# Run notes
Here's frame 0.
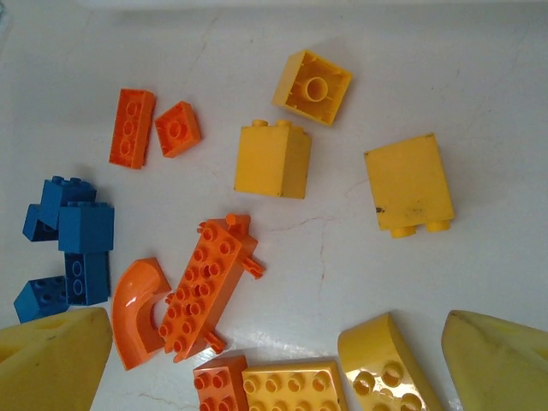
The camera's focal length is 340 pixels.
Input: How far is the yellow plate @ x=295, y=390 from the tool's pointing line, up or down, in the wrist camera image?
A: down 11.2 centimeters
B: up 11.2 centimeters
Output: A: down 11.2 centimeters
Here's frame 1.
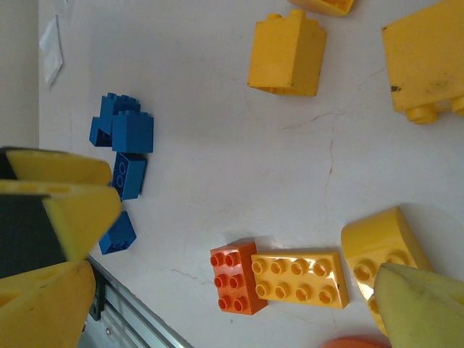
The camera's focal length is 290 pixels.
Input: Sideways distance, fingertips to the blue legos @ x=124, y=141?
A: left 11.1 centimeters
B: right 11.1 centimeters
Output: A: left 11.1 centimeters
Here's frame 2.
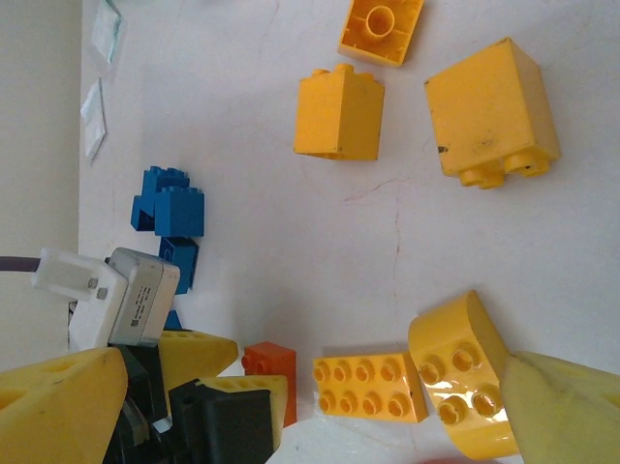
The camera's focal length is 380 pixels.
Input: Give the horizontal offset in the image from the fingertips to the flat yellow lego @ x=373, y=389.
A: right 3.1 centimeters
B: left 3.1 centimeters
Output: A: right 3.1 centimeters
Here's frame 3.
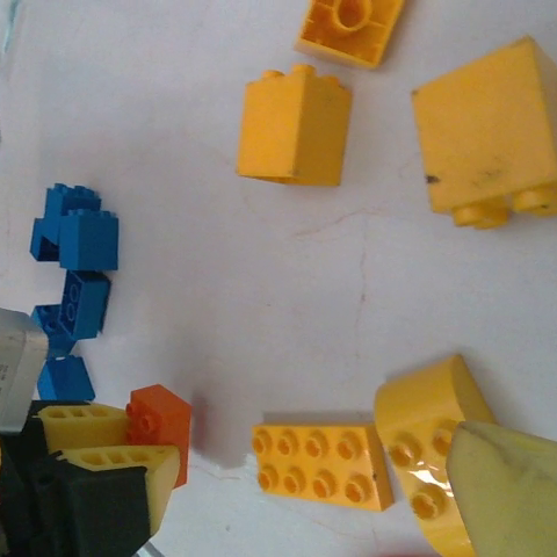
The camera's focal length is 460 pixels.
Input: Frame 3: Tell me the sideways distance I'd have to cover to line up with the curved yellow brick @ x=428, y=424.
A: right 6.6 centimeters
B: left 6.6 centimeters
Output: A: right 6.6 centimeters
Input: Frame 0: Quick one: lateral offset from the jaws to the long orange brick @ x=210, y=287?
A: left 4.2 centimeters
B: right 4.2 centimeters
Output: A: left 4.2 centimeters
